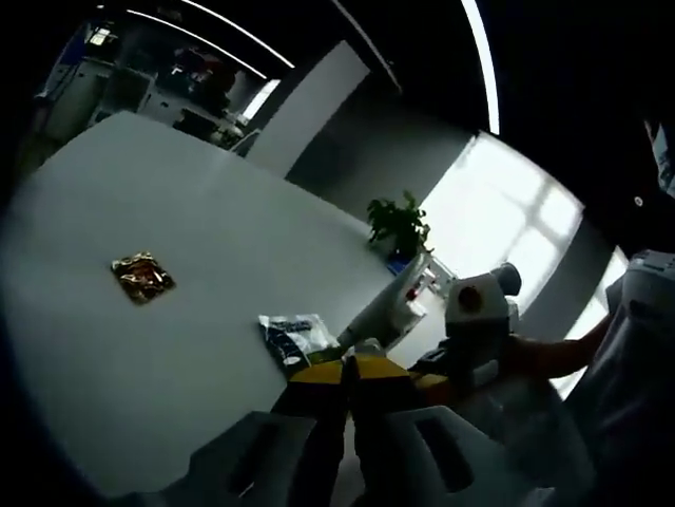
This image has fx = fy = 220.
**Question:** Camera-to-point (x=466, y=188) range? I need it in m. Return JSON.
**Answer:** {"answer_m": 2.28}

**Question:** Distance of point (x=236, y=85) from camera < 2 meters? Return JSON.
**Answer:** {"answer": false}

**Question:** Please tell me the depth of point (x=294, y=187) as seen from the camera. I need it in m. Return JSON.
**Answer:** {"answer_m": 1.20}

